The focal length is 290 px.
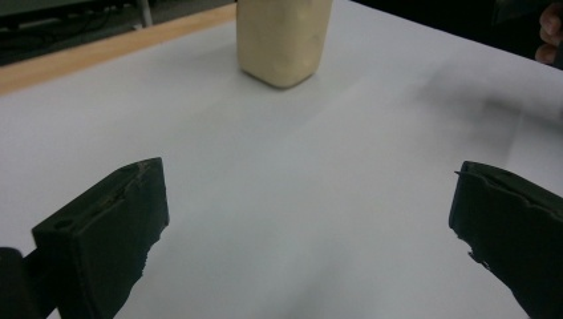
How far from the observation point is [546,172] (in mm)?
279

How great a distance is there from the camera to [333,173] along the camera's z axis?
24.5 centimetres

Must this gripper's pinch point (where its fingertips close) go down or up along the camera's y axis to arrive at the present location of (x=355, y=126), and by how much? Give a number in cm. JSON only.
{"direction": "up", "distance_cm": 4.0}

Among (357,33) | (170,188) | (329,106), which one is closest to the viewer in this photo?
(170,188)

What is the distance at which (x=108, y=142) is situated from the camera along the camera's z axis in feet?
0.792

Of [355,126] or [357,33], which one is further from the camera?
[357,33]

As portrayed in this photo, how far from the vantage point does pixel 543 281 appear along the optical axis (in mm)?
63

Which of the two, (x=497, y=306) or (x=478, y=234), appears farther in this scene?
(x=497, y=306)

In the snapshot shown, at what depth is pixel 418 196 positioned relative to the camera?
23.7cm

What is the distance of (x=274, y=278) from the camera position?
177 millimetres

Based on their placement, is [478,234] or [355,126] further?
[355,126]

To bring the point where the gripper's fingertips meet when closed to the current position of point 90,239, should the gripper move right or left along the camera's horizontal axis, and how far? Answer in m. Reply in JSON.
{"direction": "left", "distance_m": 0.049}

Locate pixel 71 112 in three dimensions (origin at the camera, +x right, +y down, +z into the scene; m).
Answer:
(-0.193, -0.043, 0.263)

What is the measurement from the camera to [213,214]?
8.02 inches

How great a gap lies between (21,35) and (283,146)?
6.708ft

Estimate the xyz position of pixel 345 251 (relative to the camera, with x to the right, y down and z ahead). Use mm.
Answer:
(45, 63, 194)

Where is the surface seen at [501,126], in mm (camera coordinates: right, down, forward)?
(254, -37, 327)

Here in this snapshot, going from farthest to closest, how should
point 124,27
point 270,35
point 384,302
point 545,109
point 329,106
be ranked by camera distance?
point 124,27
point 545,109
point 329,106
point 270,35
point 384,302

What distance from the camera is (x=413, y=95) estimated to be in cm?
35.4

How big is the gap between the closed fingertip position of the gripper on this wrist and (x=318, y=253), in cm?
9.8

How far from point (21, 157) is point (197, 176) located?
13.5 centimetres

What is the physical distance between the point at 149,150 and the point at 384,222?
0.197 m

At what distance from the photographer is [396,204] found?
0.229m

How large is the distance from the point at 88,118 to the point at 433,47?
50.1 centimetres

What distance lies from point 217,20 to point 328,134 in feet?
1.139

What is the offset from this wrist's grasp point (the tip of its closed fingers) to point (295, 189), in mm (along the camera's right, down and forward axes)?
(1, 17, 116)

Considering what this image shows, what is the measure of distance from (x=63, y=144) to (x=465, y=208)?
0.278 meters
